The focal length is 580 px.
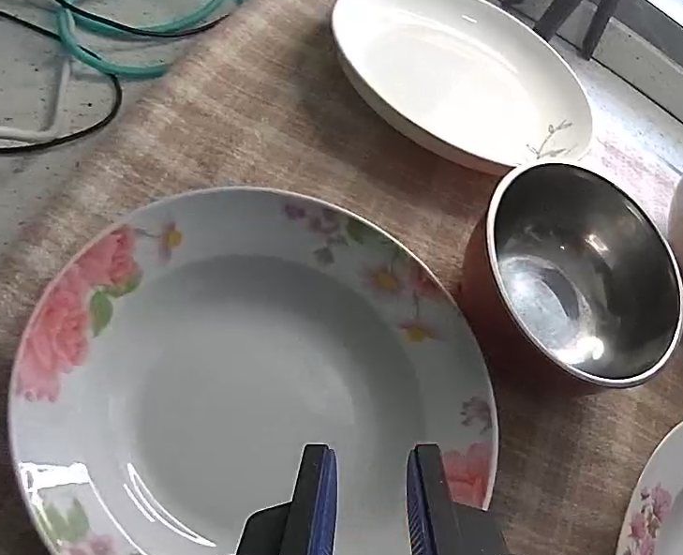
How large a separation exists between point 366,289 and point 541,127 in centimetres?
20.4

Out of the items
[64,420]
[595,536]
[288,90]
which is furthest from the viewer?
[288,90]

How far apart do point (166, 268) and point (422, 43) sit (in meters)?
0.253

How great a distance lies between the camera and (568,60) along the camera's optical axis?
1.636 ft

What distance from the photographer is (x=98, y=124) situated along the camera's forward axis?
302 millimetres

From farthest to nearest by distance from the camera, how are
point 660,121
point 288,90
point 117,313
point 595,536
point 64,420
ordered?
point 660,121
point 288,90
point 595,536
point 117,313
point 64,420

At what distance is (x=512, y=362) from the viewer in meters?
0.233

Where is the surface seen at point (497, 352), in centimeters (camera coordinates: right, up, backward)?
(6.6, -3.1, -23.8)

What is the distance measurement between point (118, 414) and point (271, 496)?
0.215 feet

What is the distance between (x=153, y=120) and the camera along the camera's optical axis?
272mm

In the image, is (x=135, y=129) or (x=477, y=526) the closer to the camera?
(x=477, y=526)

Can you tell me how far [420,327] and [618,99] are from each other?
0.399m

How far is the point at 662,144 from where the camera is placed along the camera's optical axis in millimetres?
481

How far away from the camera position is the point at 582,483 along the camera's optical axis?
0.249 meters

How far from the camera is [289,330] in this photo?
0.790 ft

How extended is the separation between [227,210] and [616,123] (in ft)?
1.293

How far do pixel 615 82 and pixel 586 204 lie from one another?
0.323m

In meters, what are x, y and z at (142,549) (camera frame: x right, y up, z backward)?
(-0.069, -0.091, -0.172)

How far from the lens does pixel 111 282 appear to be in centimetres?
20.9

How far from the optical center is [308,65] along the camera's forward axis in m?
0.331

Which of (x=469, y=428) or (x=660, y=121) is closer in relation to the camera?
(x=469, y=428)

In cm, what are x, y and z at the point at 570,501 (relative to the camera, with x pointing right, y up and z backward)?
(10.8, -10.5, -24.3)

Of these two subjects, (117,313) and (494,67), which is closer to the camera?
(117,313)
